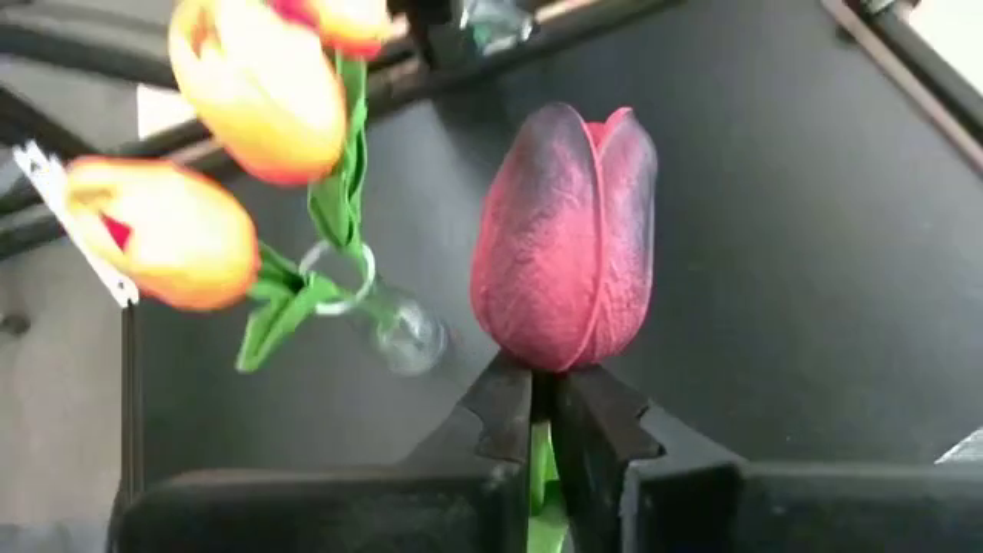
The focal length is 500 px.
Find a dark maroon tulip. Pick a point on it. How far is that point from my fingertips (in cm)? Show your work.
Where the fingertips would meet: pixel (550, 362), depth ≈ 10.9 cm
Dark maroon tulip: pixel (567, 238), depth ≈ 8.7 cm
Ahead = object depth − fingertip depth = 8.7 − 10.9 = -2.2 cm
Right of the fingertips ≈ 0.1 cm
Down from the fingertips ≈ -2.5 cm
Distance = √(ahead² + right² + down²) = √((-2.2)² + 0.1² + (-2.5)²) = 3.3 cm
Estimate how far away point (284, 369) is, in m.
0.422
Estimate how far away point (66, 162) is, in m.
0.446
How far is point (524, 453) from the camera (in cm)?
6.2
